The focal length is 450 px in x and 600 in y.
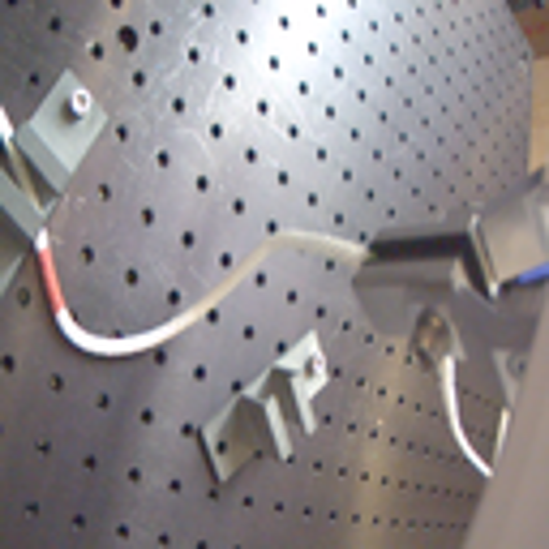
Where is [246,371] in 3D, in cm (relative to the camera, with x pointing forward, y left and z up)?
(26.1, 1.9, -4.1)

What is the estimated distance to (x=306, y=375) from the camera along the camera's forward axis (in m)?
0.284

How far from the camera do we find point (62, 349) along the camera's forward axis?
198mm

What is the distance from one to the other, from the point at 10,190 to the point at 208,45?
0.558 feet

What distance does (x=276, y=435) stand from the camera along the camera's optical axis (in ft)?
0.779

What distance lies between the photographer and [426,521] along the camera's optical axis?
0.375 m

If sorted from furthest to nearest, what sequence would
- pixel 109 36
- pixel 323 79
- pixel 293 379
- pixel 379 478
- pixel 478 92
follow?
1. pixel 478 92
2. pixel 379 478
3. pixel 323 79
4. pixel 293 379
5. pixel 109 36

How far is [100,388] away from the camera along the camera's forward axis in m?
0.209

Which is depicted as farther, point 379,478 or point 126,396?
point 379,478

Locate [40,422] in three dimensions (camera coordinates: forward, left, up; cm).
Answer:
(19.1, 11.3, -5.2)

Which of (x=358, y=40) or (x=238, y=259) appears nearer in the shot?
(x=238, y=259)

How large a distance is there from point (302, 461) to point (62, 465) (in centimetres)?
15.2

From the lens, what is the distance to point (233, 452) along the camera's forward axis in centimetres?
25.1

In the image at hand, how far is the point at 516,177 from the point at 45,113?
508 millimetres

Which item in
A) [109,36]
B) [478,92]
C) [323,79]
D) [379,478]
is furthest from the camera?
[478,92]

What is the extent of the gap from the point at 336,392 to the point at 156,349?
0.431 ft

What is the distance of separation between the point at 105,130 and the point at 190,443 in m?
0.133

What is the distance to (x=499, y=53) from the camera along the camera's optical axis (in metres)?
0.458

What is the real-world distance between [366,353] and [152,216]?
0.170 m

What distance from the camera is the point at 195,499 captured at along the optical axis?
0.240m

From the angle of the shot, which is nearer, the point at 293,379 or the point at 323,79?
the point at 293,379

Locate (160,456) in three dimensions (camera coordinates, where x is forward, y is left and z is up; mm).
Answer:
(228, 63, -72)

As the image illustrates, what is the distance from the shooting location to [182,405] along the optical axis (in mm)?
236
